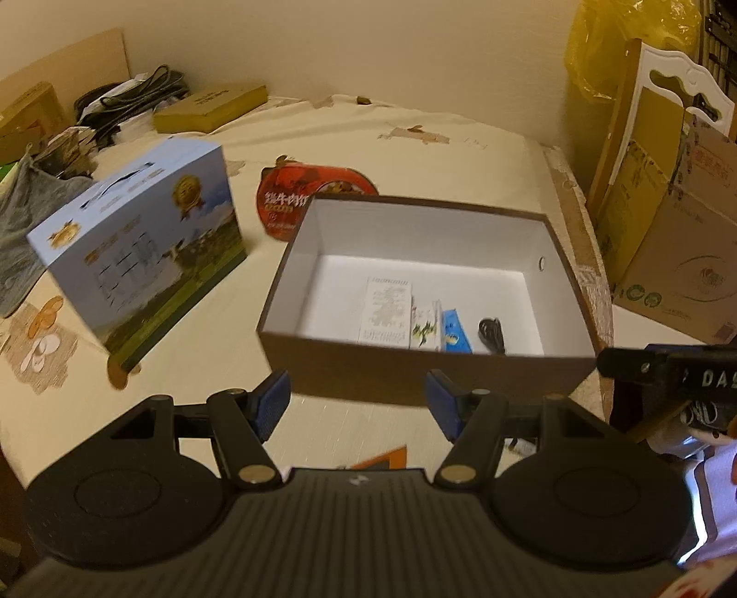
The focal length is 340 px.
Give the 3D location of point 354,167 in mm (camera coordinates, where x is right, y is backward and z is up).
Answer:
(-7, -755, 289)

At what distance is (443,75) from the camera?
3.009ft

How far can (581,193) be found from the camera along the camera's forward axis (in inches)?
26.72

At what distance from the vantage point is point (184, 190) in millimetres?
377

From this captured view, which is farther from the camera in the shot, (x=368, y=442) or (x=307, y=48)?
(x=307, y=48)

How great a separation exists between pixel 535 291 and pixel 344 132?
701 mm

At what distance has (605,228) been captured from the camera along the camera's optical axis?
2.026ft

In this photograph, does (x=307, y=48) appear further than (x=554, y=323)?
Yes

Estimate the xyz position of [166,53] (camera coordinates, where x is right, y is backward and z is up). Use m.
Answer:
(-0.882, -1.108, 1.105)

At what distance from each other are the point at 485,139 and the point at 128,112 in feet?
4.151

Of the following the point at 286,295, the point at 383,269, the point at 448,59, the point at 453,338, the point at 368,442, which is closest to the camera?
the point at 368,442

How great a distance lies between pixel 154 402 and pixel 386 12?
3.880 feet

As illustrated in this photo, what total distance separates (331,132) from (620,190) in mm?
762

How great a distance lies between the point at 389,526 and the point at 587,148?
1.220 meters

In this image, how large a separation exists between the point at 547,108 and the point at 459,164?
0.442 m

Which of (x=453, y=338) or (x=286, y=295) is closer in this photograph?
(x=286, y=295)

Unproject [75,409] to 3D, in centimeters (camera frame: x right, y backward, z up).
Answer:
(-39.3, -33.5, -16.3)

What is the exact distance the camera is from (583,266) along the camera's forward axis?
52.7 centimetres

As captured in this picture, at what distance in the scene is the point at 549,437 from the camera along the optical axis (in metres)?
0.067

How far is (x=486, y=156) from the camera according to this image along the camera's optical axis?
81.8 centimetres

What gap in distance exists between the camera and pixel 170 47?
3.547 feet

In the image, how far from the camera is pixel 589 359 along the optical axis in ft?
0.888

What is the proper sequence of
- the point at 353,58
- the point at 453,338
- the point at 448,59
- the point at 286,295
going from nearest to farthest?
the point at 286,295, the point at 453,338, the point at 448,59, the point at 353,58
